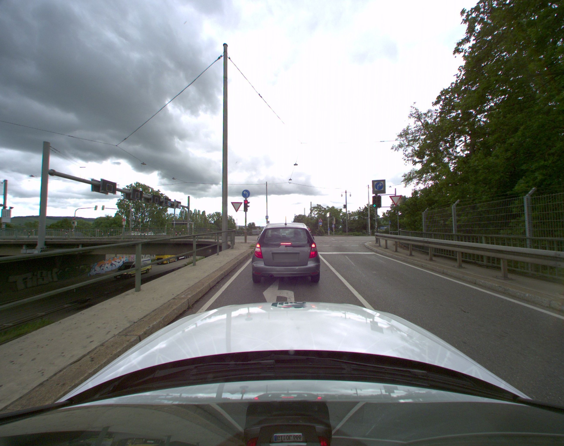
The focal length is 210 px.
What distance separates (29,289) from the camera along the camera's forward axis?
27.7 m

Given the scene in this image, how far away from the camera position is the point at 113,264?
138 feet

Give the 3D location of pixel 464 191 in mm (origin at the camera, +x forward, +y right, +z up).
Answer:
(10212, 8613, 1465)

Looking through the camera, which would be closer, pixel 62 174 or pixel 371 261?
pixel 371 261

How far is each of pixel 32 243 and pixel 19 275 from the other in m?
17.2

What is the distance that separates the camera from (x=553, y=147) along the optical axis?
701cm

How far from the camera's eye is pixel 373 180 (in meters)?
15.4

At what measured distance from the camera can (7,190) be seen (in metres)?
39.1

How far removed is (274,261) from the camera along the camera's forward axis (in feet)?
17.0

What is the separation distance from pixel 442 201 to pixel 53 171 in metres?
29.2

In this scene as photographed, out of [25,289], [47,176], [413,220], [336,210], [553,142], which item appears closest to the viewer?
[553,142]

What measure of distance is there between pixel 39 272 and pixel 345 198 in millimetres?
43097

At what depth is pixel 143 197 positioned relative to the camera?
93.0 feet

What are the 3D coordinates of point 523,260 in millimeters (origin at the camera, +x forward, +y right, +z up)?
(4673, 5253, -846)

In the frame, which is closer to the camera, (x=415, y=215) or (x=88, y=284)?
(x=415, y=215)

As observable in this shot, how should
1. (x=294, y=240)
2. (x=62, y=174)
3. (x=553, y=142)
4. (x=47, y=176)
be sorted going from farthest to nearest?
(x=62, y=174)
(x=47, y=176)
(x=553, y=142)
(x=294, y=240)

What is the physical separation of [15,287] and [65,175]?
20528 mm

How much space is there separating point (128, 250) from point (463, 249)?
73.6ft

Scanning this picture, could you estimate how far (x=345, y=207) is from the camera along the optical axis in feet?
95.7

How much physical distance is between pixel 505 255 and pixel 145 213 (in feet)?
291

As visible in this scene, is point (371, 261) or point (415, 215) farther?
point (415, 215)

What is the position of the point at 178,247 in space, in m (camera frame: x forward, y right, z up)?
(18.34, -9.35, -2.16)

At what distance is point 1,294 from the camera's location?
978 inches
